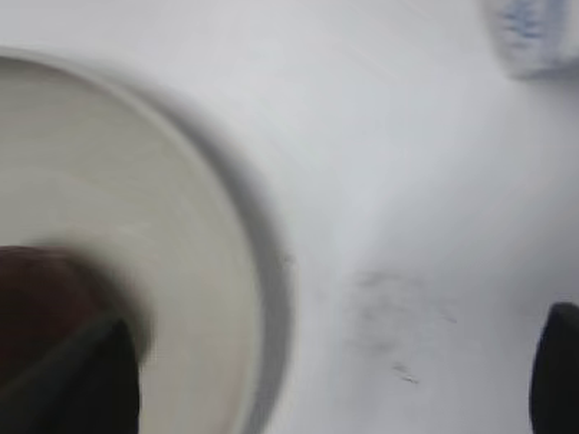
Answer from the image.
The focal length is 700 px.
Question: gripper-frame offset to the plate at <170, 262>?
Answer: Left by 6.1 centimeters / down by 5.2 centimeters / forward by 13.9 centimeters.

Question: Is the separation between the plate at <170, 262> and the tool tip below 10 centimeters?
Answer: Nope.

